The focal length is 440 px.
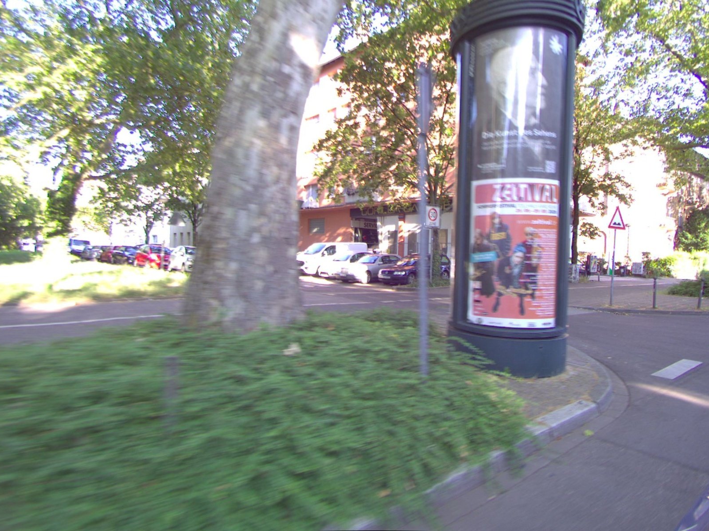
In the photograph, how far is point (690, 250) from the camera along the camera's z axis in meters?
46.6

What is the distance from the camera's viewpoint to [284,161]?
4.50 meters

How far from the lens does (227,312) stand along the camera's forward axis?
408 cm

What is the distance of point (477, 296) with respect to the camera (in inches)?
210

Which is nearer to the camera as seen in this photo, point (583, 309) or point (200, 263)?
point (200, 263)

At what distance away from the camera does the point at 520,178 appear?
5080mm

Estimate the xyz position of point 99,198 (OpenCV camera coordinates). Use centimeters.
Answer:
(-1863, -474, 3301)

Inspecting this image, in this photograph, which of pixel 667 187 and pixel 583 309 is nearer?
pixel 583 309

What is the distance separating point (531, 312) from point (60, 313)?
874cm

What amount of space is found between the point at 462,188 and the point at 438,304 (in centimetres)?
261

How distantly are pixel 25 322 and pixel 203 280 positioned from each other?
18.6 ft

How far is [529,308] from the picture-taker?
5076mm

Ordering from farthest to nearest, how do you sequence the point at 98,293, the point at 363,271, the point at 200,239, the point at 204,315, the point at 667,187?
the point at 667,187 > the point at 363,271 > the point at 98,293 > the point at 200,239 > the point at 204,315

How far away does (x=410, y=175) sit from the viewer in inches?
754

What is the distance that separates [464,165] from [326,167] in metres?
12.3

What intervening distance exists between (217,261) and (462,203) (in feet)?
9.83

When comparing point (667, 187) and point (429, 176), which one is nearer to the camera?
point (429, 176)

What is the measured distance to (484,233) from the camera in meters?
5.23

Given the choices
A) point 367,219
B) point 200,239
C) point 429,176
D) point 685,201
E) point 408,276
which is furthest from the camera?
point 685,201

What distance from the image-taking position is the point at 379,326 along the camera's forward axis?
6.83 metres

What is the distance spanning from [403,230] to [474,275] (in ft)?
79.3

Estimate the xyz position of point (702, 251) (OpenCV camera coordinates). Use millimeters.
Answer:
(33969, -1300, 41453)

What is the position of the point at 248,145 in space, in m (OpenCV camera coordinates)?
(-1.01, -1.11, 4.24)
